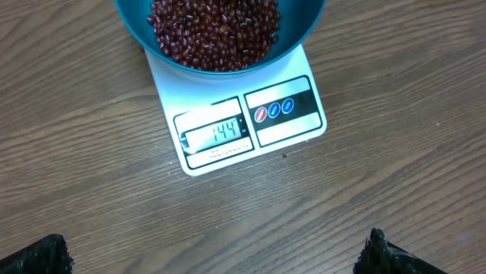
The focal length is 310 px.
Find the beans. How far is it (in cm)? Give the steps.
Position in the image: (215, 20)
Edges: (151, 13), (275, 31)
Apparent size = √((275 - 151)² + (31 - 13)²) = 125 px
Physical size ≈ 11.6 cm
Depth = focal length · physical size / apparent size = 310 · 11.6 / 125 = 28.8 cm
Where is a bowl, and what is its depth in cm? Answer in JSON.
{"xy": [300, 15], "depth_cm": 26.8}
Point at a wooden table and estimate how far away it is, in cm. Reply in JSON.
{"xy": [31, 143], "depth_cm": 31.6}
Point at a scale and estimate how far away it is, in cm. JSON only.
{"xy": [243, 115], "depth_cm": 30.4}
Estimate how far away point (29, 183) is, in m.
0.31
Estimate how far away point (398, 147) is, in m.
0.32
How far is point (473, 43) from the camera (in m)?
0.34
